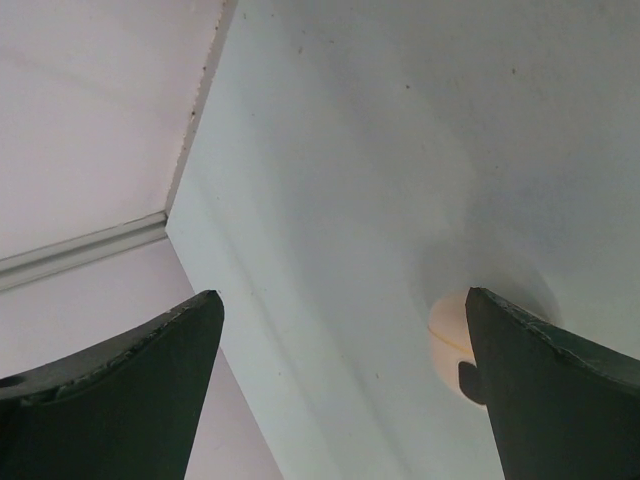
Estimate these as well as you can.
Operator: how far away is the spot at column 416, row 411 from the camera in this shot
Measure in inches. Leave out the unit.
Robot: 9.2
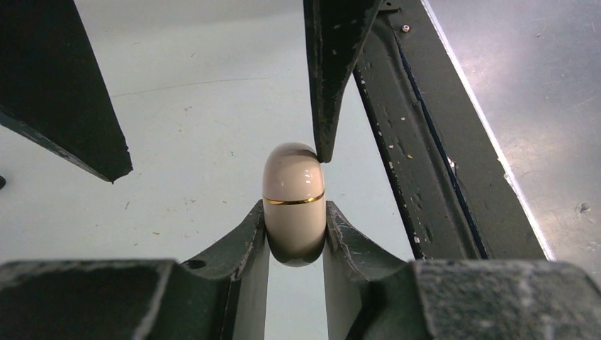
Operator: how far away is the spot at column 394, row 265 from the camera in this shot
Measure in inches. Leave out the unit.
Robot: 2.9
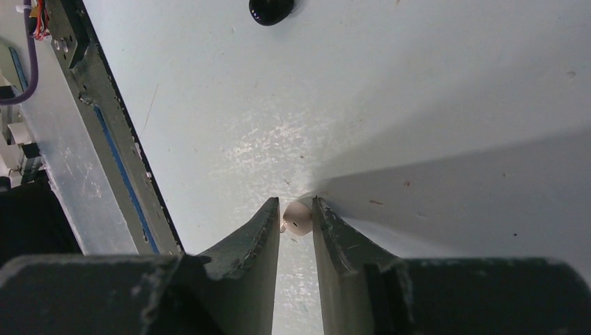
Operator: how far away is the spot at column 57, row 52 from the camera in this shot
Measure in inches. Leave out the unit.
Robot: 13.3
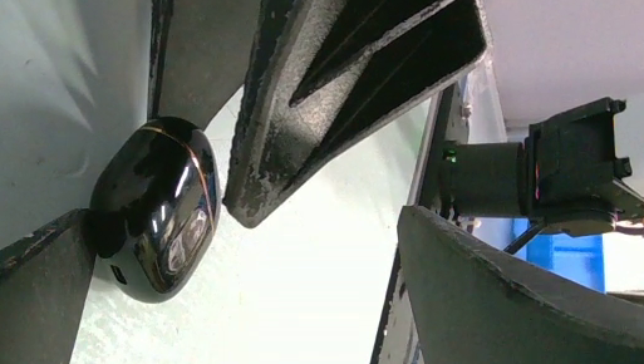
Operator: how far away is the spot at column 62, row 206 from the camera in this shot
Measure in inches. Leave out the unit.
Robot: 5.6
